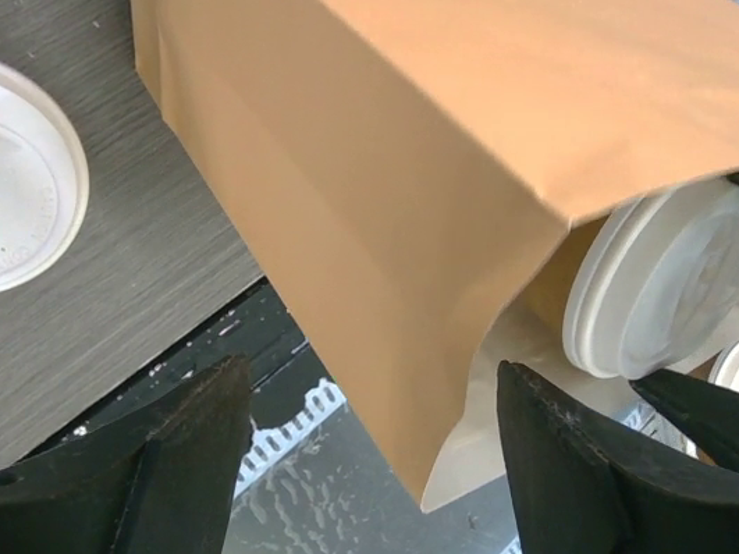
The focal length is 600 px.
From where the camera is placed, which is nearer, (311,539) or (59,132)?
(59,132)

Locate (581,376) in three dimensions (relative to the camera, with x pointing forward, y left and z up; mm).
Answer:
(225, -80, -38)

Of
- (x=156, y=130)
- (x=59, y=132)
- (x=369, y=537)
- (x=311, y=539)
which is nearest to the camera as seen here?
(x=59, y=132)

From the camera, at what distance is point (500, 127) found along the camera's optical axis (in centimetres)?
12.1

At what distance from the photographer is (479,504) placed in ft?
2.032

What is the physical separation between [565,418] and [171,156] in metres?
0.302

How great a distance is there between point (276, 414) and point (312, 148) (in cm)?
30.2

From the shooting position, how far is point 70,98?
12.17 inches

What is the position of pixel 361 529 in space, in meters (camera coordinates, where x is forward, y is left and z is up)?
(0.528, 0.007, -0.224)

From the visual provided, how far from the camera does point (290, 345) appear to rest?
431 millimetres

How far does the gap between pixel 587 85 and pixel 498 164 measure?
43 millimetres

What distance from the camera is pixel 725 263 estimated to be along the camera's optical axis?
0.203 metres

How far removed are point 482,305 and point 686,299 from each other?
0.116 meters

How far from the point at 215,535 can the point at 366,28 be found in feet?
0.379

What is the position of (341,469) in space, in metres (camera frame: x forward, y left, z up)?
(0.493, 0.023, -0.159)

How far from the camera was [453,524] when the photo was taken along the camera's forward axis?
602 millimetres

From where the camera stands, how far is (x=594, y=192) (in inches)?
4.34

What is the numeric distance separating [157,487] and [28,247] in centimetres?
17.9

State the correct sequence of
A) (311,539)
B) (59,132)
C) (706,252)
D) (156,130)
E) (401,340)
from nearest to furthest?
(401,340)
(706,252)
(59,132)
(156,130)
(311,539)

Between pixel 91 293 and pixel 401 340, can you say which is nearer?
pixel 401 340

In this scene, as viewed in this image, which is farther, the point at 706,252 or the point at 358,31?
the point at 706,252

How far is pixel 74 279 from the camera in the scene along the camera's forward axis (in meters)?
0.337

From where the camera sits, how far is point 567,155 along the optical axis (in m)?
0.117
